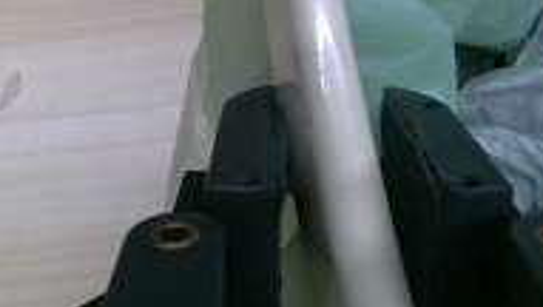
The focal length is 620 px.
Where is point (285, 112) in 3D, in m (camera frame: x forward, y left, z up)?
(0.097, -0.002, 0.007)

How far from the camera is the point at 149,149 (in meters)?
0.232

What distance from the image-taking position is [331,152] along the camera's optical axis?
0.085 meters

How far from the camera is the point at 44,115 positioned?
0.764 feet

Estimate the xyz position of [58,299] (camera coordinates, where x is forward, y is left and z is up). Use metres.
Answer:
(0.212, 0.072, -0.049)

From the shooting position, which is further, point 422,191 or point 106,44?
point 106,44

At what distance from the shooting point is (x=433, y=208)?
0.260 feet

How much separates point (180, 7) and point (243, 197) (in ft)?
0.636

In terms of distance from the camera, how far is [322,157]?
3.37 inches

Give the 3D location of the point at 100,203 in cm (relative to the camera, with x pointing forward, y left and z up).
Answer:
(22.4, 6.1, -1.8)

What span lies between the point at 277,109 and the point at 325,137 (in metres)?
0.015

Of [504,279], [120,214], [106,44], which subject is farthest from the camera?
[106,44]

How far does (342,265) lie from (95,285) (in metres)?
0.154

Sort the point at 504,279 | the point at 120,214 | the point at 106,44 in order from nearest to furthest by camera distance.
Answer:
the point at 504,279
the point at 120,214
the point at 106,44

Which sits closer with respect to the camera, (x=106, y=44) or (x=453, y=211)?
(x=453, y=211)

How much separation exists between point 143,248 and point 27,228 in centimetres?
16.7

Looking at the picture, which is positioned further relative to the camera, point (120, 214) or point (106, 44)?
point (106, 44)

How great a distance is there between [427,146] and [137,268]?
44 mm

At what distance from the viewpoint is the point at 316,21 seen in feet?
0.290

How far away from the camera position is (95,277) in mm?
216

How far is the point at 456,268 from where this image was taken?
0.078 meters

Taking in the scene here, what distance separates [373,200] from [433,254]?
1.1 centimetres

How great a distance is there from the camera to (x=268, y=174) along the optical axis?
0.080 meters
